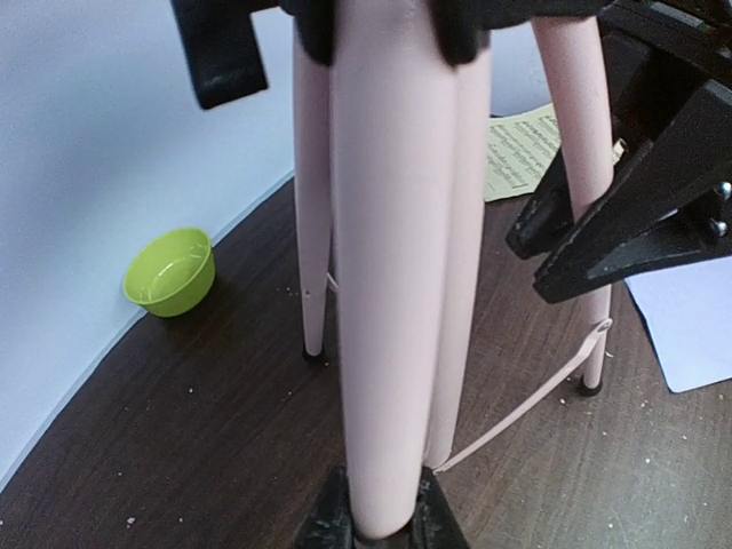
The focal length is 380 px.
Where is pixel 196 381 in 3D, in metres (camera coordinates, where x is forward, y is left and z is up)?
(0.333, 0.172, -0.091)

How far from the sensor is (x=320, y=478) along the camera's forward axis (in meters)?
0.27

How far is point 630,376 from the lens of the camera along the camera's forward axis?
27.9cm

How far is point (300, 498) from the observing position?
10.10 inches

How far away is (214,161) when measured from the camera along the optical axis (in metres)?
0.45

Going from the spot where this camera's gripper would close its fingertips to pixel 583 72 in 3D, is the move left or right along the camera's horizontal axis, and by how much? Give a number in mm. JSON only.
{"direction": "right", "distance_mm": 41}

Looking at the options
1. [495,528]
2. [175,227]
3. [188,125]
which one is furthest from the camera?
[175,227]

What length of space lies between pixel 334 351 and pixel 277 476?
12.1cm

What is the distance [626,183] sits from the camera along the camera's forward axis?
81 mm

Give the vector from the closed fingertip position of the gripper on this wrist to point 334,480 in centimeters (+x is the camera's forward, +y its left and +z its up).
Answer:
(-1.0, 1.1, 0.7)

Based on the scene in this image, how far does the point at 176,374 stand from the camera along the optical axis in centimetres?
34.1

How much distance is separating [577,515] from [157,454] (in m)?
0.35

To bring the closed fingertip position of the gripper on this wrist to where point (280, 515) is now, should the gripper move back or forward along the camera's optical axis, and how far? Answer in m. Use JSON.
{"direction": "forward", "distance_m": 0.156}

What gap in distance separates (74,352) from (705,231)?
0.54 meters

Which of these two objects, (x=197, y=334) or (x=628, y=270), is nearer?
(x=628, y=270)

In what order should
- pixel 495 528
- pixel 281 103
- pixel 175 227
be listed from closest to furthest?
pixel 495 528 < pixel 175 227 < pixel 281 103

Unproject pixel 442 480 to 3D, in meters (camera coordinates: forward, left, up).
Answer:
(0.254, -0.048, -0.142)

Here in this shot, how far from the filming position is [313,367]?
330 millimetres

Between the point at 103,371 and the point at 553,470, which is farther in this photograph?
the point at 103,371

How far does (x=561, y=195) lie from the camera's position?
0.11 meters

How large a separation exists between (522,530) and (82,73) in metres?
0.55

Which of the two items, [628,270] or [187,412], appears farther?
[187,412]

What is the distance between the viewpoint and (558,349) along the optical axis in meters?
0.31

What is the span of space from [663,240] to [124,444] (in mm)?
421

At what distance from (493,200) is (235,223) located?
0.33 m

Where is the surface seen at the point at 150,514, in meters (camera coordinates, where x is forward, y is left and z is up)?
(0.250, 0.192, -0.195)

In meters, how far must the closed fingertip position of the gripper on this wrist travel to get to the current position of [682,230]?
0.12
